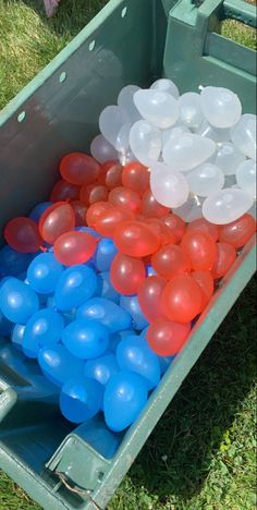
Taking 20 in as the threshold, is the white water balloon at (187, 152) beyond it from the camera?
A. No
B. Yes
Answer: B.
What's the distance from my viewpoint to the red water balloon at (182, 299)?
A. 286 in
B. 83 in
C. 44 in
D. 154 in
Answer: C.
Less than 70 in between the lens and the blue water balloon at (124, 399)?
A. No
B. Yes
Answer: B.
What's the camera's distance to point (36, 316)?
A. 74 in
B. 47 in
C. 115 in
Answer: B.
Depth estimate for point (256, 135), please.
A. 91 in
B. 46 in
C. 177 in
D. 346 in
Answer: B.
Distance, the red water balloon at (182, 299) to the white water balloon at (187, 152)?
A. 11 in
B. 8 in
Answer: B.
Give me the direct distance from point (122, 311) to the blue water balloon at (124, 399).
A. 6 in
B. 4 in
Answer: A.
